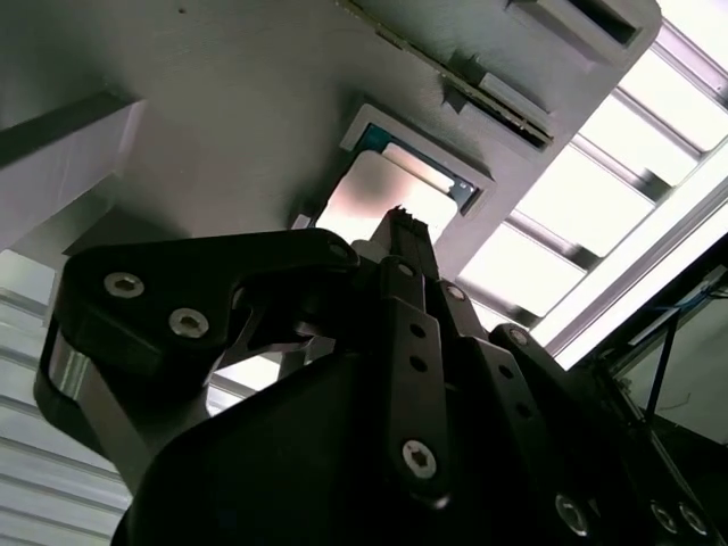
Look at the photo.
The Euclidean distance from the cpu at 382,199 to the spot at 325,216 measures 0.9 inches.
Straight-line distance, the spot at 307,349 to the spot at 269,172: 3.3 inches.
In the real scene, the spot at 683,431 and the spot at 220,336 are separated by 67.3 inches, point to point.
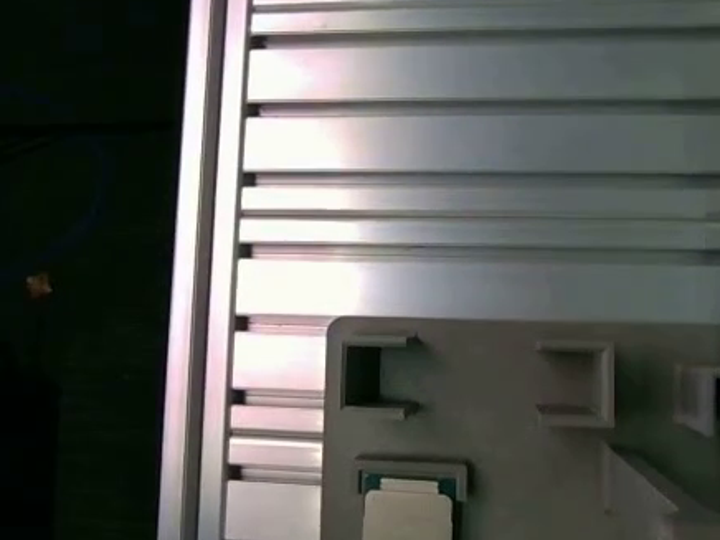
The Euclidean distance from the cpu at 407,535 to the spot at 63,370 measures 44.7 inches.
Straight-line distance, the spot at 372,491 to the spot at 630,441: 5.1 inches.
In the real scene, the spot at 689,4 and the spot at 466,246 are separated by 6.9 inches, point to point.
